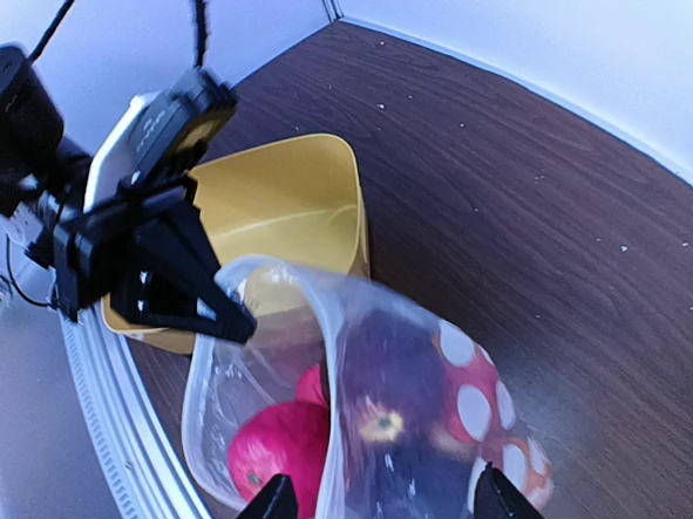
Question: Tell me the distance from the viewpoint to the red fruit located at <285, 439>. A rough figure will do.
Answer: Around 8 inches.

Question: In this picture, the red fruit located at <285, 439> is left of the gripper or right?
Answer: Left.

